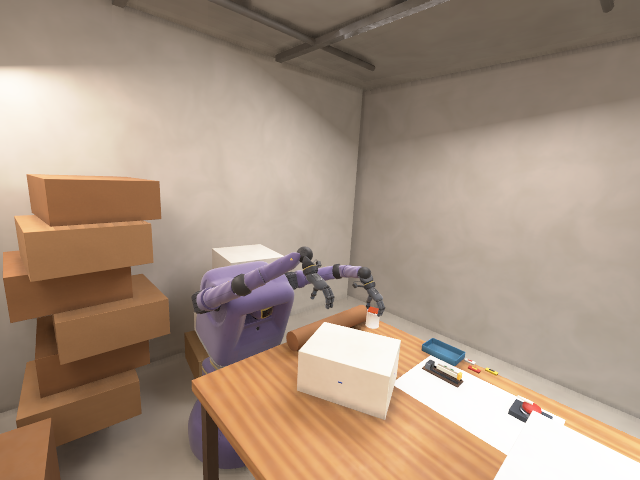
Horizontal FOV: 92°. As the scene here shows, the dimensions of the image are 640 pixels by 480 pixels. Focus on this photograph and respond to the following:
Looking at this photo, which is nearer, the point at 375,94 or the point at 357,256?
the point at 375,94

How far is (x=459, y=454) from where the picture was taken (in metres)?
1.00

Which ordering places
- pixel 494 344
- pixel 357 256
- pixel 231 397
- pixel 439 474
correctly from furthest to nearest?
pixel 357 256 → pixel 494 344 → pixel 231 397 → pixel 439 474

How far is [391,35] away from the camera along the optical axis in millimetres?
2241

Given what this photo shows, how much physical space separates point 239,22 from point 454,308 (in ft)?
10.26

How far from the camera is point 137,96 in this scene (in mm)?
2159

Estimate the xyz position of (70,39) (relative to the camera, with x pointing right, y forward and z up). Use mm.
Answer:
(-1514, 1875, 1217)

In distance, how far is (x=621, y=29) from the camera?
1.98 m

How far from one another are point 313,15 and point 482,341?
3099 mm

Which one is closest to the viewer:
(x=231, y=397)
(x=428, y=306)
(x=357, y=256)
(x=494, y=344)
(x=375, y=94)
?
(x=231, y=397)

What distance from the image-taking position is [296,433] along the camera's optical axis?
41.40 inches

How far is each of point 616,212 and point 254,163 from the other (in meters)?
2.86

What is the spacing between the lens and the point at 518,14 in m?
1.87

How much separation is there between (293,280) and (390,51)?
2.06m

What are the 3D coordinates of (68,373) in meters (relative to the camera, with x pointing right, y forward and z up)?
(-1.321, 1.622, -0.701)

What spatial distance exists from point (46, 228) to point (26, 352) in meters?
1.20

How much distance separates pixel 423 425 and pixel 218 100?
2.61 meters

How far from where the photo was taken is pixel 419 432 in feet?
3.56

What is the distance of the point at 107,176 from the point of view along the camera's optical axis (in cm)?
199.4

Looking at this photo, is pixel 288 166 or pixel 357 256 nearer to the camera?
pixel 288 166

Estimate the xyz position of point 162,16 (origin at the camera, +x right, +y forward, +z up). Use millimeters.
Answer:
(-1094, 2145, 1553)

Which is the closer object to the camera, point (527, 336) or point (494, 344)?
point (527, 336)

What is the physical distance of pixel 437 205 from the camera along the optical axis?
10.471 ft
